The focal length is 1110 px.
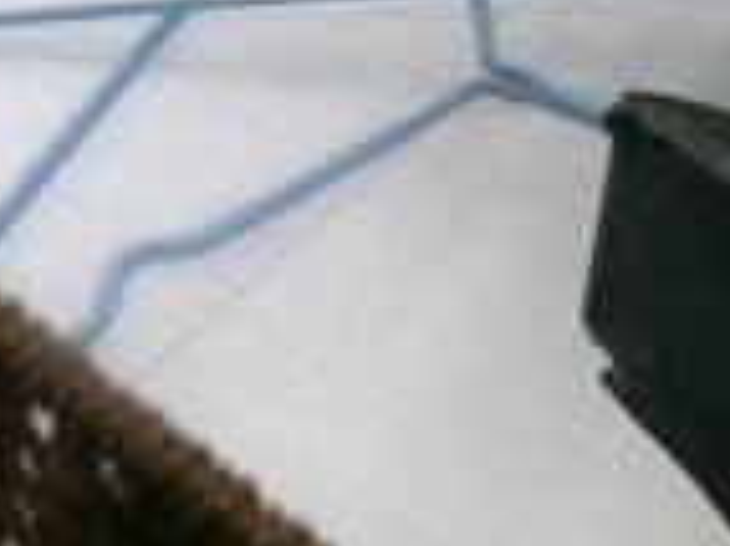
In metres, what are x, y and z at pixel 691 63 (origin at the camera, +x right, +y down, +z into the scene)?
(0.112, -0.074, 0.411)

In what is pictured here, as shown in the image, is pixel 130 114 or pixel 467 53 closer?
pixel 130 114

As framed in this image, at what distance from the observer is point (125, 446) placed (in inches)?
5.13

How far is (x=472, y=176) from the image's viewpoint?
34.6 centimetres

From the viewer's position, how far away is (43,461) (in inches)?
5.77

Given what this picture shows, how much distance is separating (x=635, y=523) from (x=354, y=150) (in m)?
0.131

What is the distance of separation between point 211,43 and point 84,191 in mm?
79

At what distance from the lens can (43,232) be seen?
28.7 cm

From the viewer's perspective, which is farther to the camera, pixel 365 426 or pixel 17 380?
pixel 365 426

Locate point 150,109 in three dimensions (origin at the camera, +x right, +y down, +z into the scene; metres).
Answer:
(-0.065, -0.049, 0.327)

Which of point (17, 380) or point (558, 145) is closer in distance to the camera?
point (17, 380)

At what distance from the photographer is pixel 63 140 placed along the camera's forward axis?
1.008 ft

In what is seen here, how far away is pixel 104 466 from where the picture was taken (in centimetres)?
13.8

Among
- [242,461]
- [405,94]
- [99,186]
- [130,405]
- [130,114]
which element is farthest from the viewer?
[405,94]

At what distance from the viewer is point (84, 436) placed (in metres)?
0.135

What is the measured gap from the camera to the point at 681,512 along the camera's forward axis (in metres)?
0.288

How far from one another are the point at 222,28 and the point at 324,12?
0.126ft

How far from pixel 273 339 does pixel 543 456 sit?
73mm

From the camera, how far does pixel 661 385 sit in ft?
0.355

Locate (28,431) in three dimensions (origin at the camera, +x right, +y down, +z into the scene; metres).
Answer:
(-0.046, 0.022, 0.146)

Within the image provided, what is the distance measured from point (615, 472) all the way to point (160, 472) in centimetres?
18.5

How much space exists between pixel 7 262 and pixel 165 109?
0.076 meters

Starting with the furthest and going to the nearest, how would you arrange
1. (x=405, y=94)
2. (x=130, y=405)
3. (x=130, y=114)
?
(x=405, y=94) > (x=130, y=114) > (x=130, y=405)
